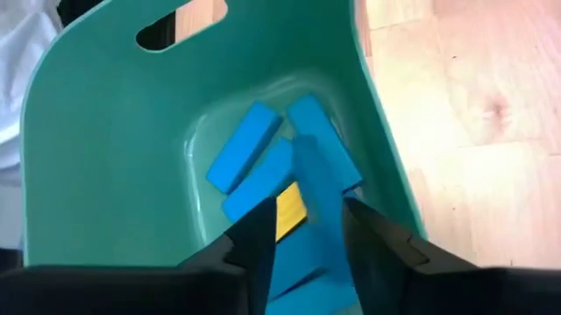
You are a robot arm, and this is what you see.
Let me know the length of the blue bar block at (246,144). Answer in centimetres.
Probably 7.4 cm.
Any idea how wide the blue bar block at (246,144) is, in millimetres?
I'd say 26 mm.
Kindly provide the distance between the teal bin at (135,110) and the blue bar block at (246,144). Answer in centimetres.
Approximately 8.4 cm.
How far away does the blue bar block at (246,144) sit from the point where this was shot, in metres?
Looks like 0.220 m.
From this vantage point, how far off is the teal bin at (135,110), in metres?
Estimated at 0.204 m.
